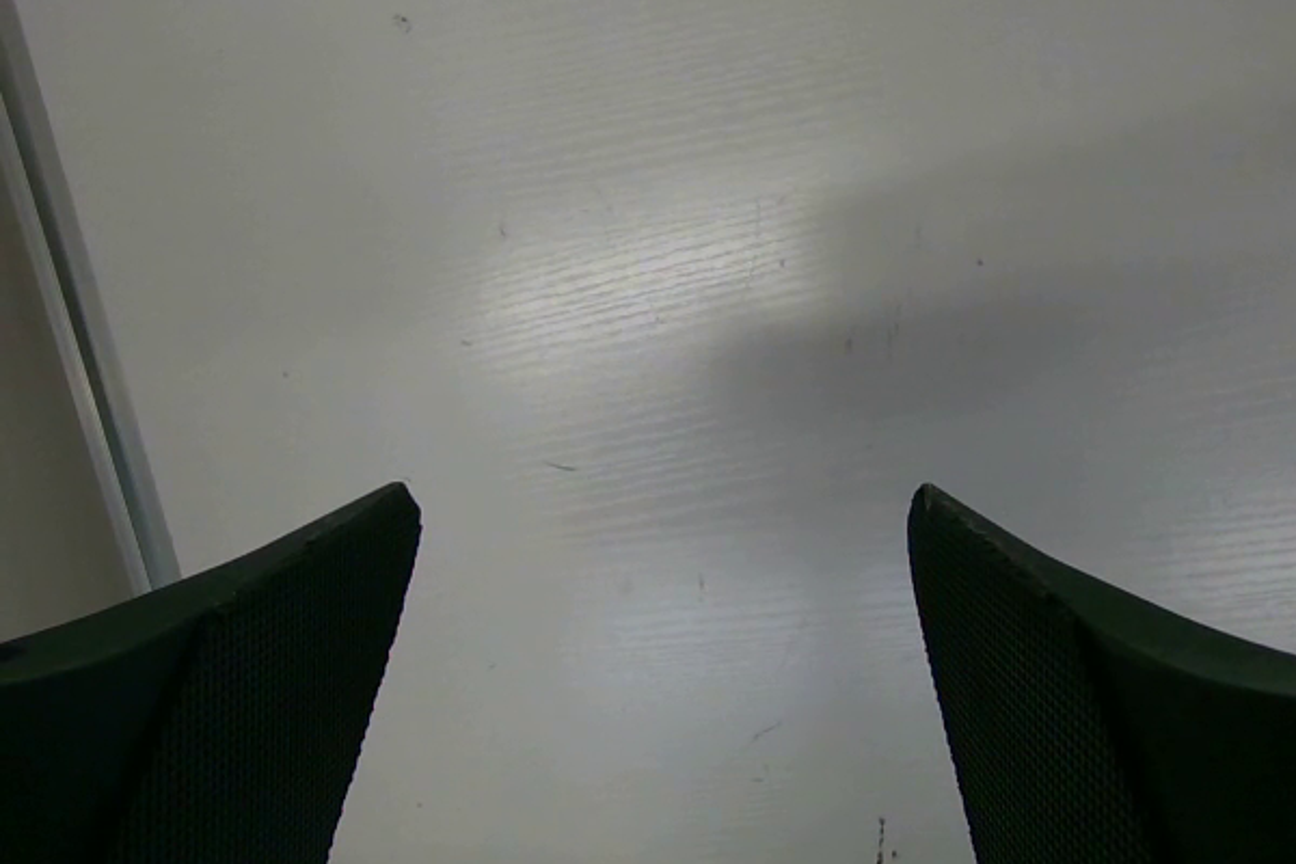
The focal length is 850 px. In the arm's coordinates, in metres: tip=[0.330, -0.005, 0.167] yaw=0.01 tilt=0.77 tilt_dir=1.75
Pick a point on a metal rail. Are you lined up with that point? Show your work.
Metal rail: pixel (76, 338)
Spot straight below the gripper: (747, 394)
Gap right in the image ≈ -0.278 m
Gap up in the image ≈ 0.017 m
Image right, in the arm's axes = (cos(yaw), sin(yaw)) = (cos(0.01), sin(0.01)) = (1.000, 0.010)
Image up, in the arm's axes = (-sin(yaw), cos(yaw)) = (-0.010, 1.000)
Move = gap right * image right + gap up * image up = -0.278 * (1.000, 0.010) + 0.017 * (-0.010, 1.000) = (-0.278, 0.014) m
Goal = tip + move = (0.330, -0.005) + (-0.278, 0.014) = (0.052, 0.009) m
Length of the move = sqrt((-0.278)^2 + 0.014^2) = 0.278 m
Lined up (within 0.02 m)? 0.278 >= 0.02, so no
